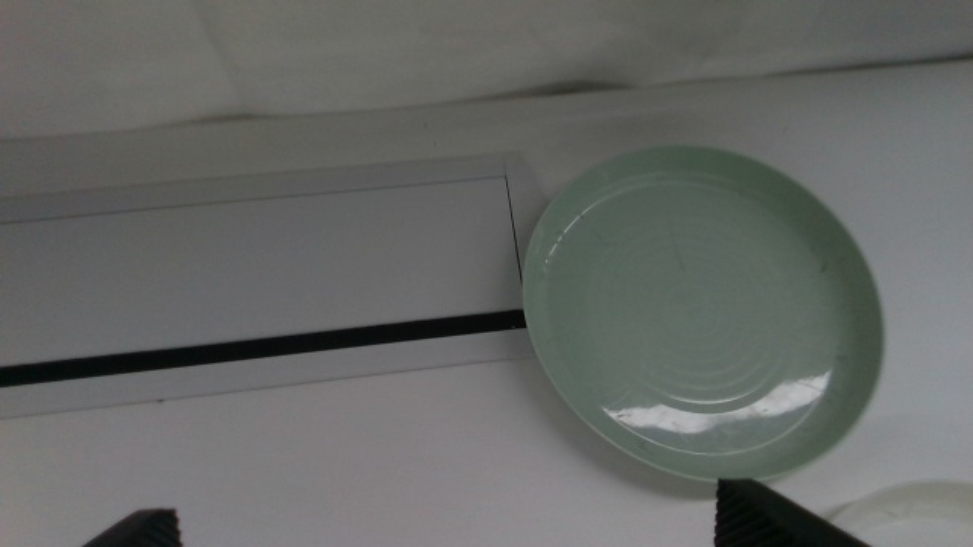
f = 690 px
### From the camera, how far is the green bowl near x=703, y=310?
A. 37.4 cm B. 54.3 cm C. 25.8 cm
A

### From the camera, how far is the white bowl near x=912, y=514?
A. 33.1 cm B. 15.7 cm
A

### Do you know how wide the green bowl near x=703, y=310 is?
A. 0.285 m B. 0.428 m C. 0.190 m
C

